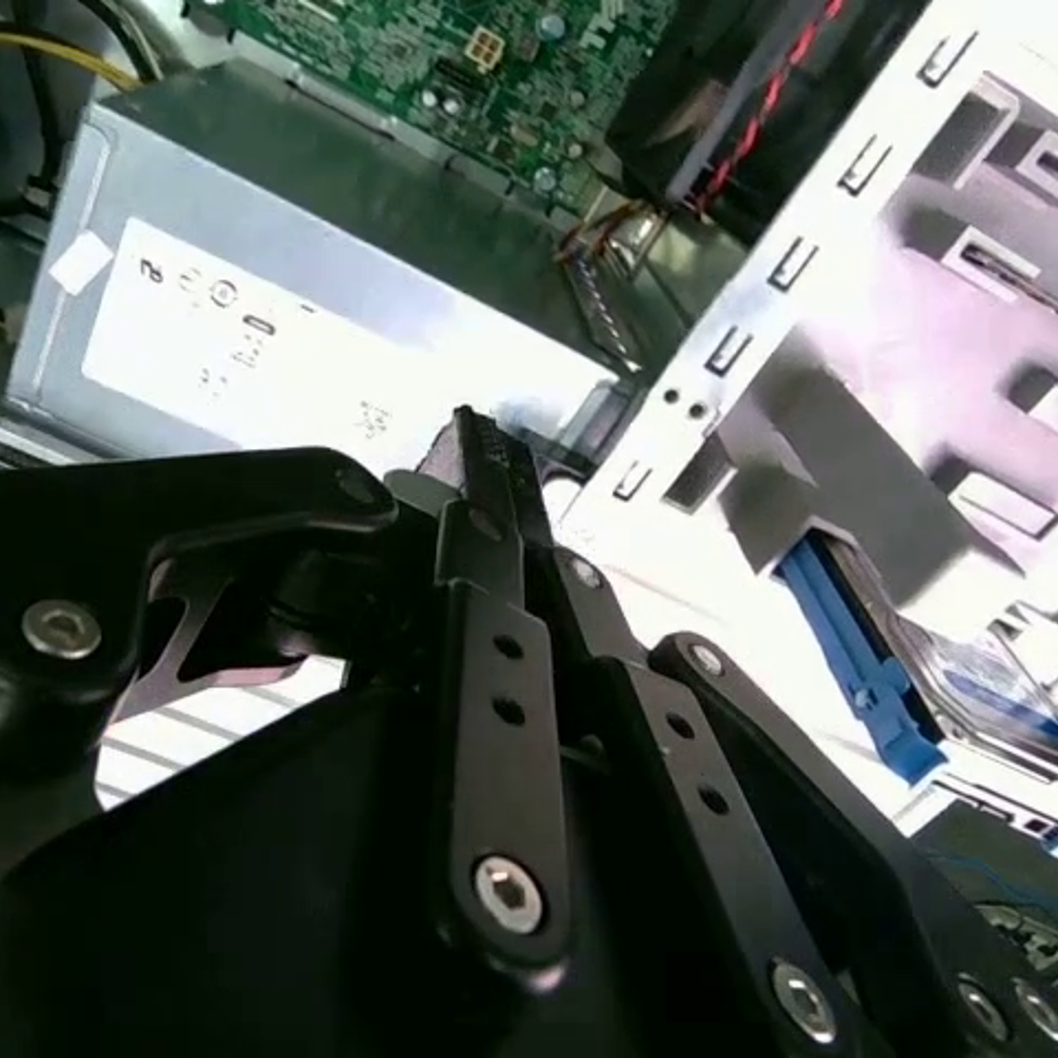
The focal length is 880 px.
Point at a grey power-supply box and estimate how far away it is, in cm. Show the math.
Position in the image: (270, 276)
Edges: (54, 225), (627, 386)
Apparent size = sqrt((627 - 54)^2 + (386 - 225)^2) = 595 px
True size ≈ 13.8 cm
Distance from the camera = focal length * true size / apparent size = 880 * 13.8 / 595 = 20.4 cm
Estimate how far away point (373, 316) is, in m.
0.205
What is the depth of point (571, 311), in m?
0.239
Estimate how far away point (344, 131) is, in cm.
29.7
